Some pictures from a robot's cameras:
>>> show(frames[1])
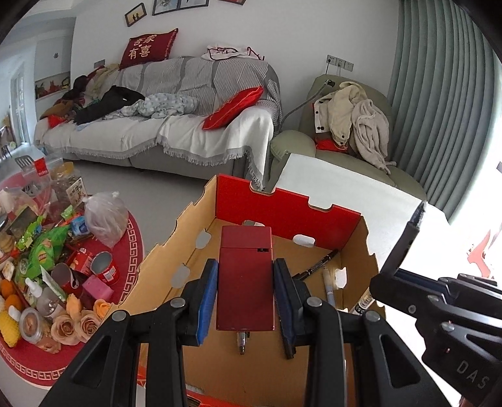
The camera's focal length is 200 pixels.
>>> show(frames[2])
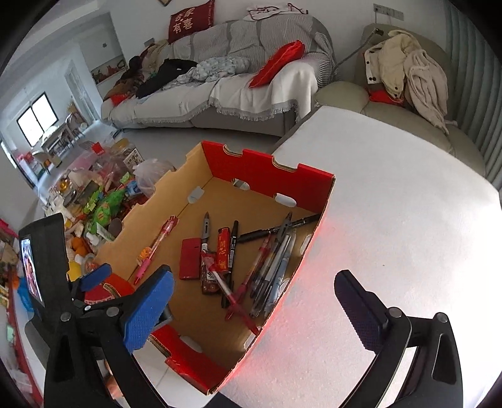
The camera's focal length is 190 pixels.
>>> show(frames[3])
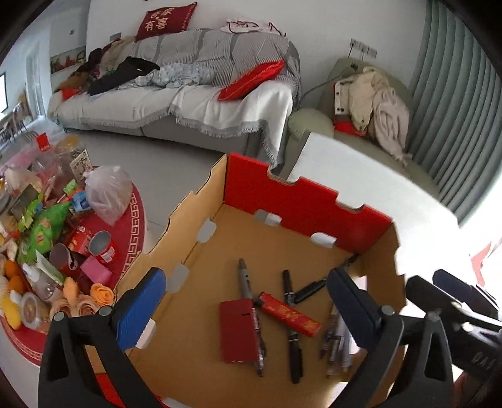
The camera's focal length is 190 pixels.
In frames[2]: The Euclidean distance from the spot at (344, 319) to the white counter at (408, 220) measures 22 centimeters.
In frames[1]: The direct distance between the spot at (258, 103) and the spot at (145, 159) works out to 86 centimeters.
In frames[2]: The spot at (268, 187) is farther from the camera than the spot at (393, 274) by 10 centimeters.
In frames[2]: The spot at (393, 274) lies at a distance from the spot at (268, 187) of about 25 centimeters.
